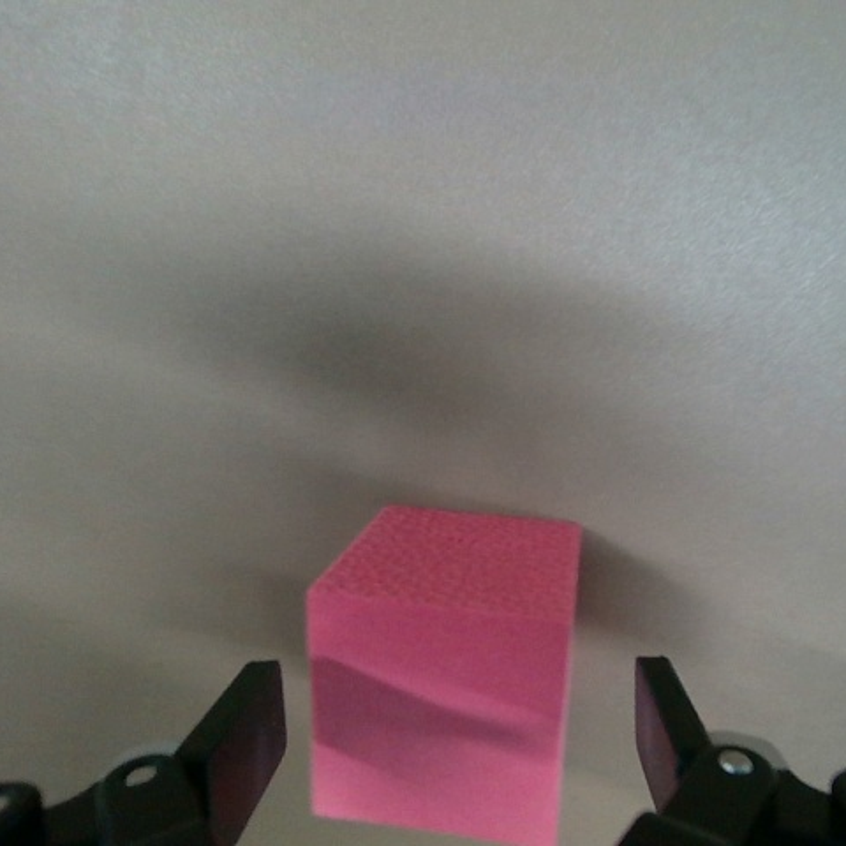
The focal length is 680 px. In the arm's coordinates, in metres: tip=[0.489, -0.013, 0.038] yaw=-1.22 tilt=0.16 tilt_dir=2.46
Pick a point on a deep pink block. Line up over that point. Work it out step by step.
Deep pink block: pixel (443, 615)
Where the gripper would land: (459, 673)
Offset right in the image: about 0.000 m
Offset up in the image: about 0.024 m
Image right, in the arm's axes = (cos(yaw), sin(yaw)) = (cos(-1.22), sin(-1.22)) = (0.344, -0.939)
Image up, in the arm's axes = (-sin(yaw), cos(yaw)) = (0.939, 0.344)
Move = offset right * image right + offset up * image up = 0.000 * (0.344, -0.939) + 0.024 * (0.939, 0.344) = (0.023, 0.008) m
New position = tip + move = (0.489, -0.013) + (0.023, 0.008) = (0.512, -0.005) m
Length of the move = sqrt(0.023^2 + 0.008^2) = 0.024 m
Lined up before the move (within 0.02 m)? 0.024 >= 0.02, so no
